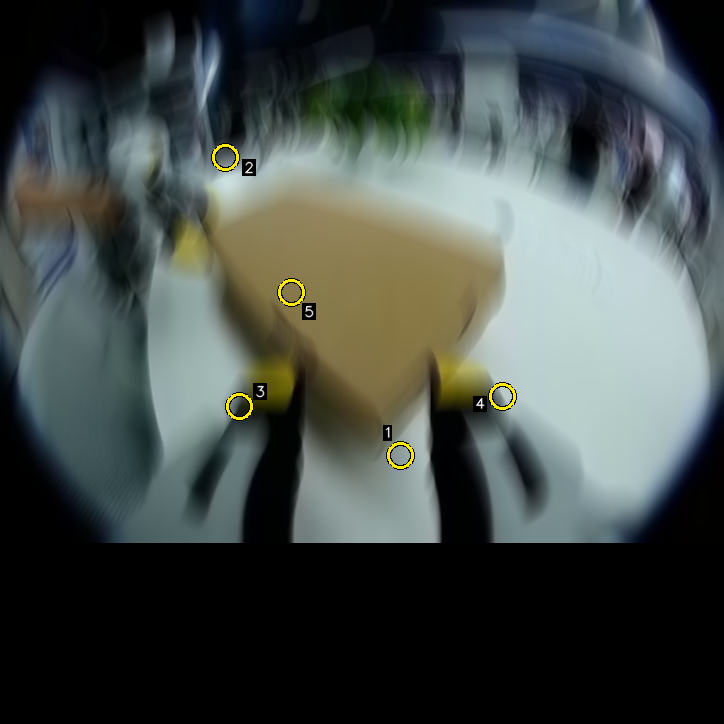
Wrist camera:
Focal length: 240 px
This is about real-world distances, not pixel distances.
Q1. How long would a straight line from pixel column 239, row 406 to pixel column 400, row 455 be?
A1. ~130 mm

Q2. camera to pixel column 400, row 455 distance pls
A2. Roughly 134 mm.

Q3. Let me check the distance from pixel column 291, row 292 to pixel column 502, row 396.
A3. They're about 192 mm apart.

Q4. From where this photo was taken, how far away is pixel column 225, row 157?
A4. About 2311 mm.

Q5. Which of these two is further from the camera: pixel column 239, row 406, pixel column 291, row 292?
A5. Pixel column 291, row 292, I'd say.

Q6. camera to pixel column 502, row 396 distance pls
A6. Close to 158 mm.

